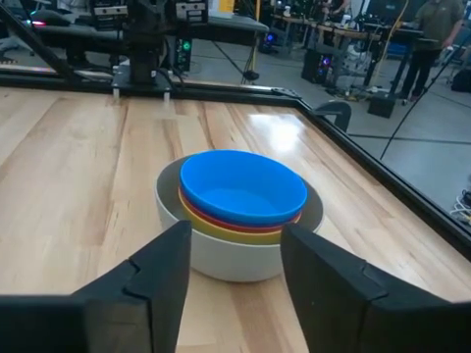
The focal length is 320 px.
**What distance lies between the blue bowl at <244, 186> and the tips of the gripper? Tell me briefly.**
The gap is 0.245 metres.

**In the wrist cam, what up/down offset separates the end effector's pointing axis from the grey bowl at <235, 264>? Tell me briefly.**
Looks like 0.098 metres down.

**How far away from the fingertips is the red bowl at <220, 224>? Tell me briefly.**
Approximately 0.147 metres.

**distance gripper fingertips→the yellow bowl at <238, 236>? Tell me briefly.**
Around 0.145 metres to the yellow bowl at <238, 236>.

**Looking down the gripper's axis, how far ahead of the tips is the grey bowl at <235, 264>? Tell me briefly.**
It's 0.120 metres.

